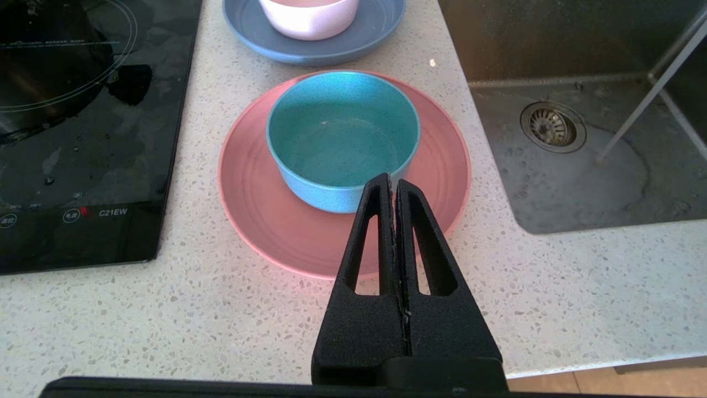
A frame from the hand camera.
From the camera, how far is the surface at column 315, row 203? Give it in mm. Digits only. 274
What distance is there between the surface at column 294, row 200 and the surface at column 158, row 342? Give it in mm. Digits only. 141
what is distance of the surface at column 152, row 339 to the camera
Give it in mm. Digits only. 252
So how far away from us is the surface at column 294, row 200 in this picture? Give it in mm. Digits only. 297
